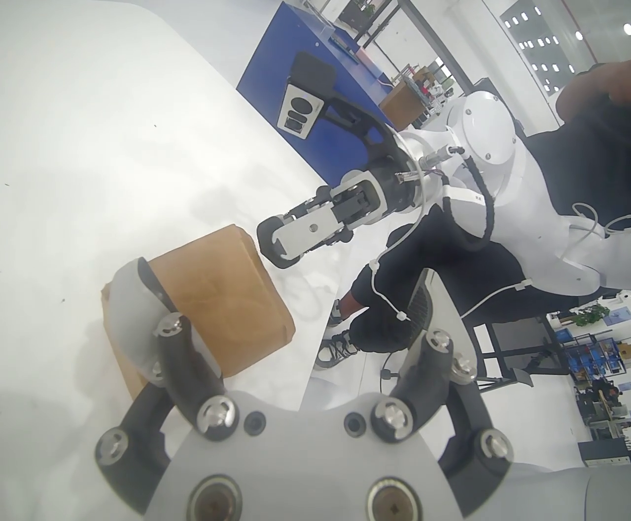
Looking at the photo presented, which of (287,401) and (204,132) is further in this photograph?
(204,132)

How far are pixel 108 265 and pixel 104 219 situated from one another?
0.156 feet

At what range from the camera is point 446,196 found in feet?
0.608

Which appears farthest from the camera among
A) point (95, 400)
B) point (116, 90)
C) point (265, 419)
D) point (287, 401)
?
point (116, 90)

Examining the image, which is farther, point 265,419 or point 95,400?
point 95,400

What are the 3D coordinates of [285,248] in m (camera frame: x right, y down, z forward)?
(-0.013, -0.008, 0.149)

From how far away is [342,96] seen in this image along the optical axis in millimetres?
196

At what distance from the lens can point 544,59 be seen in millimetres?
4161

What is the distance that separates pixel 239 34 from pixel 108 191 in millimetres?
2932

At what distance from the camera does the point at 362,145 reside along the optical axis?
0.521 m

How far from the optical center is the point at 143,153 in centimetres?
26.5

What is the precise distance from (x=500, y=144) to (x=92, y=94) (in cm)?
44.9

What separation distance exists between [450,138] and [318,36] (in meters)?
0.438

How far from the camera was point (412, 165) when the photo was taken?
209 millimetres

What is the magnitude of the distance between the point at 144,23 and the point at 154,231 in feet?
1.367

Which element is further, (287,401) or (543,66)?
(543,66)

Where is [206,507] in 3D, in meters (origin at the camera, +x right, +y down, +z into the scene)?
(-0.020, 0.049, 0.043)

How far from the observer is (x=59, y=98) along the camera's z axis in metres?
0.225

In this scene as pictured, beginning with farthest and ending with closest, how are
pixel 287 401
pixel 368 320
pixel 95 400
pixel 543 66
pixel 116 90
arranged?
pixel 543 66, pixel 368 320, pixel 116 90, pixel 287 401, pixel 95 400

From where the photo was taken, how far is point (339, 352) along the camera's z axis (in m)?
1.125

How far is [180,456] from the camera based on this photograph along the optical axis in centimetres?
5.0

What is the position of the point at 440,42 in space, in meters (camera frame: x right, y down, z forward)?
(0.718, -1.168, 1.170)

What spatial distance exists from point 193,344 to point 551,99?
7541 mm
